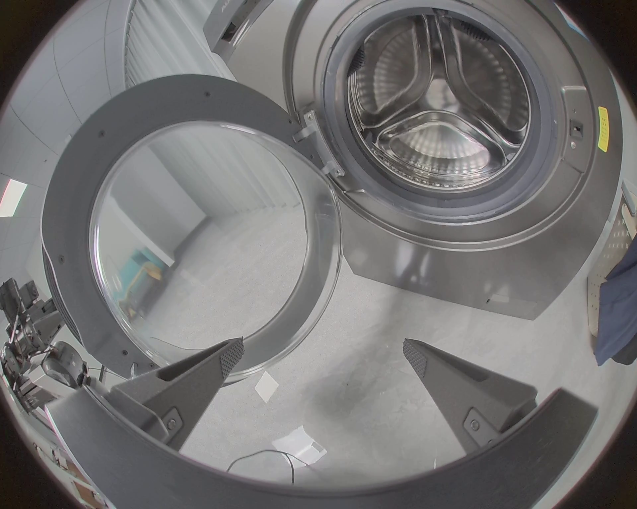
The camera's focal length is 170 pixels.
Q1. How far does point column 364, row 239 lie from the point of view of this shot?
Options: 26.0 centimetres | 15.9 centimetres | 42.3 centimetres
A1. 42.3 centimetres

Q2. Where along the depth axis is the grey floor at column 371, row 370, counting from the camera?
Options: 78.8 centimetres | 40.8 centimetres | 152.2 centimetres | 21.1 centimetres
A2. 40.8 centimetres

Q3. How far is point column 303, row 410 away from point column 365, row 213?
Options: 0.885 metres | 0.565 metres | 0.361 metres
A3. 0.565 metres

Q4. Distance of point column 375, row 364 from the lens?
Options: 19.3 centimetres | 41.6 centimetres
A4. 41.6 centimetres

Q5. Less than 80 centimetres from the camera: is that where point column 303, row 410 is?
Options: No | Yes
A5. Yes

